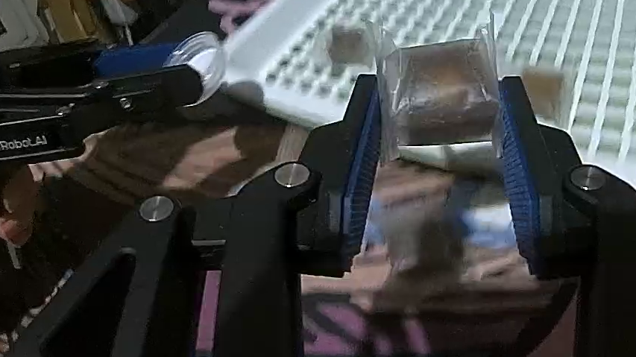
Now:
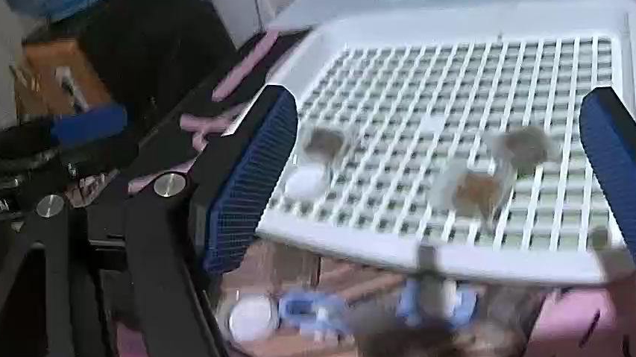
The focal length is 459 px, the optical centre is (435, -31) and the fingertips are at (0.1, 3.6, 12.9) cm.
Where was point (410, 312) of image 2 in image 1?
[455, 222]
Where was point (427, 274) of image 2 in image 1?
[479, 179]
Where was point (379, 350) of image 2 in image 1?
[413, 265]
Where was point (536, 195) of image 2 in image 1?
[605, 102]
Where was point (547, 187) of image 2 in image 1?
[616, 95]
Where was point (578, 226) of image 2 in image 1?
out of view
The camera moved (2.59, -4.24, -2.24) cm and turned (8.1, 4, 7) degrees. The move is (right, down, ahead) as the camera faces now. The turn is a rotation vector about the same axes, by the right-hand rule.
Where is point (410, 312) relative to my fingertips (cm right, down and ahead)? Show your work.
Match in image 1: (455, 222)
Lens distortion: too large to triangulate
Depth by eye ≈ 18.8 cm
Right of the camera ≈ -1.3 cm
Down from the camera ≈ 17.7 cm
Offset = (right, down, depth) - fingertips = (-1.3, 17.7, 18.8) - (0.1, 3.6, 12.9) = (-1.4, 14.1, 5.9) cm
Would closing now pinch that exact spot? no
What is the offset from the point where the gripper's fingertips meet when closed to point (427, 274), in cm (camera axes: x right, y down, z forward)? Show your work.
Match in image 1: (479, 179)
Lens distortion: too large to triangulate
Depth by eye ≈ 20.2 cm
Right of the camera ≈ -0.4 cm
Down from the camera ≈ 16.0 cm
Offset = (right, down, depth) - fingertips = (-0.4, 16.0, 20.2) - (0.1, 3.6, 12.9) = (-0.5, 12.4, 7.3) cm
Would closing now pinch that exact spot? no
